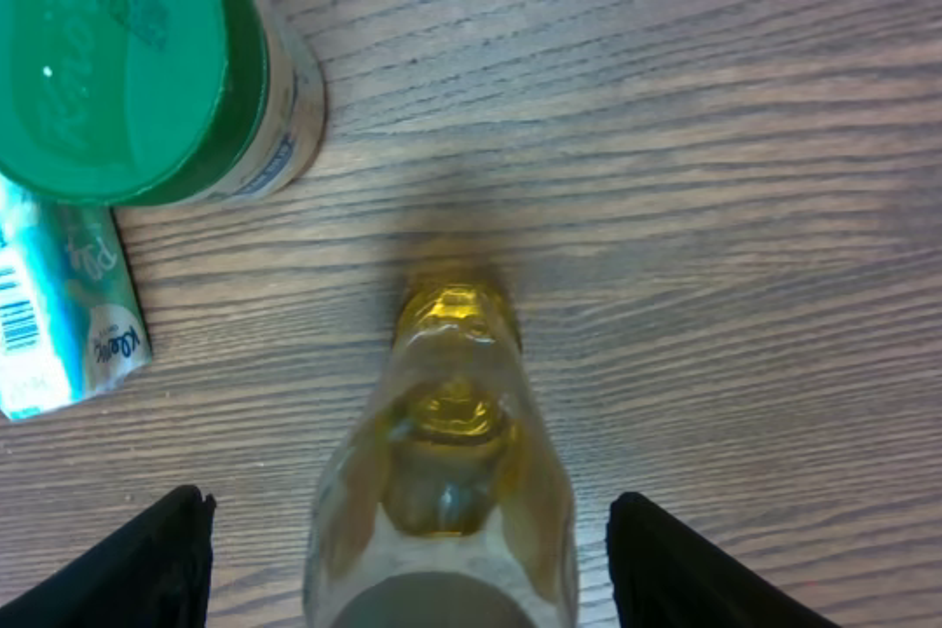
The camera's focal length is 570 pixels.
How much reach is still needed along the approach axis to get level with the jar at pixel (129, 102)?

It's 2.0 in.

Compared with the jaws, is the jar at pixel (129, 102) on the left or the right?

Hmm, left.

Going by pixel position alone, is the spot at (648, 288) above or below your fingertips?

The spot at (648, 288) appears above the fingertips in the frame.

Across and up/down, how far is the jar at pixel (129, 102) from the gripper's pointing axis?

It's 2.4 in to the left and 2.5 in up.

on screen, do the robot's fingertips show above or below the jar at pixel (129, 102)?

The robot's fingertips appear below the jar at pixel (129, 102) in the image.

